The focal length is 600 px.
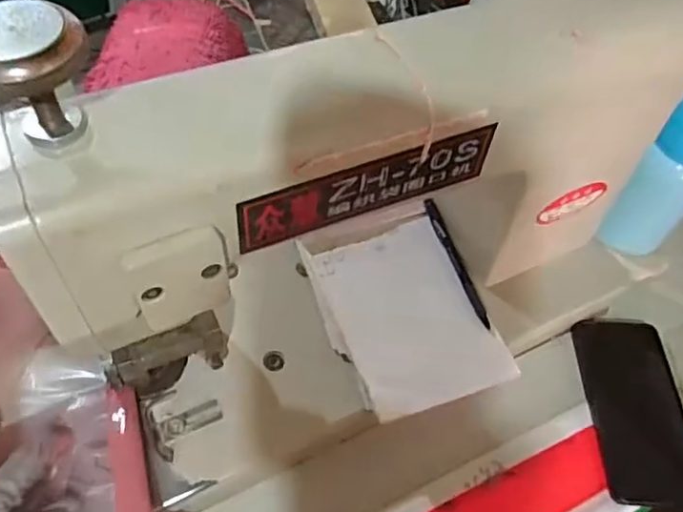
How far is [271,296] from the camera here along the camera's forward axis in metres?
0.517

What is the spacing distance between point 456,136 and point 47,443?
0.348 metres

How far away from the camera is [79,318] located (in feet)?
1.043

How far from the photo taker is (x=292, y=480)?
0.481 metres

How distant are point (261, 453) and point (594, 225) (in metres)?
0.356

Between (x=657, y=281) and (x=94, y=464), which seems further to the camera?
(x=657, y=281)

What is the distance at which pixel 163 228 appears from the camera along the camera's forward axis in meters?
0.296

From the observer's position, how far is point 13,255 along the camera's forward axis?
0.867ft

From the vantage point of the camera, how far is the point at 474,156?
0.373 m

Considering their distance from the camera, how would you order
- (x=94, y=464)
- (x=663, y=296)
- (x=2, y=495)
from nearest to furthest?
(x=2, y=495) → (x=94, y=464) → (x=663, y=296)

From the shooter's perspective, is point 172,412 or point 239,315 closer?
point 172,412

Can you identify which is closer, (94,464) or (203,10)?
(94,464)

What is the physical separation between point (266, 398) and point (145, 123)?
0.257 metres

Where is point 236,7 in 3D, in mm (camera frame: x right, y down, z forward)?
(-242, -560, 1346)

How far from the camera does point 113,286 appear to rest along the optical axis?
1.009ft

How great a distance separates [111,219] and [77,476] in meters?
0.237

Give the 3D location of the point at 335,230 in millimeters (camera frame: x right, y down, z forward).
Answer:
(-8, -24, 575)

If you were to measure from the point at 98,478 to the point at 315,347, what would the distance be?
189mm

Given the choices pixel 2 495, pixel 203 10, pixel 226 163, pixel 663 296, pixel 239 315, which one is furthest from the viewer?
pixel 203 10

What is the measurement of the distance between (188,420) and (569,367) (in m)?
0.343

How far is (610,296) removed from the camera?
56.2cm

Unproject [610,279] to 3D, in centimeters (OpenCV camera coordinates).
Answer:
(24.4, 2.2, 55.8)

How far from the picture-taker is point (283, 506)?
1.543 ft
